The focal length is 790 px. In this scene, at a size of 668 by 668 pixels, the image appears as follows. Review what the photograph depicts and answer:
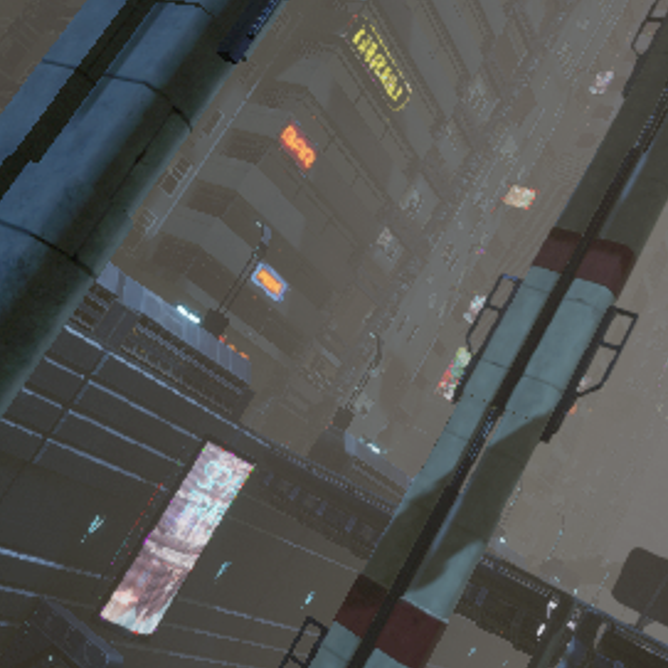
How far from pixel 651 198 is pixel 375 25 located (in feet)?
88.8

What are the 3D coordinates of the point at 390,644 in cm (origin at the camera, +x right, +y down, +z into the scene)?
(119, 624, 1537)

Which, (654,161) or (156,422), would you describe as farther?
(156,422)

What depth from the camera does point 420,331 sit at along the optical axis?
180ft

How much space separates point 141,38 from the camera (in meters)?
8.53

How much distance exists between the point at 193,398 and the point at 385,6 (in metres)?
23.8

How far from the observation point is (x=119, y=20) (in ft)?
29.7

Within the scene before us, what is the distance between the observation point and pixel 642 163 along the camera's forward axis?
17661mm

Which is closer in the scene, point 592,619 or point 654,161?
point 654,161

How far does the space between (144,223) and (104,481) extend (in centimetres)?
1658

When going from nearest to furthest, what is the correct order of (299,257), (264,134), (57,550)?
(57,550) → (264,134) → (299,257)

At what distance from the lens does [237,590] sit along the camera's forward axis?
1196 inches

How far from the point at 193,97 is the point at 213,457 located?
20.3m

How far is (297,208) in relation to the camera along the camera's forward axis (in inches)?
1597

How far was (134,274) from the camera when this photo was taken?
38604 millimetres

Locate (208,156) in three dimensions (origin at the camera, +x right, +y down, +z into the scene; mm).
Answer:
(-5321, -7976, 39062)

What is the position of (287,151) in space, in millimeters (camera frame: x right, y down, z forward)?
(-1766, -8305, 38686)

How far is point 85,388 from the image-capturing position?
23522 millimetres

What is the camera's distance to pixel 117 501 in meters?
25.5

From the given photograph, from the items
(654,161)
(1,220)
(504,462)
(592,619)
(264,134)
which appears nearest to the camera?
(1,220)

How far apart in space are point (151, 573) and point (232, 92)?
22.8 m

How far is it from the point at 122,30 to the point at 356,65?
33031 millimetres
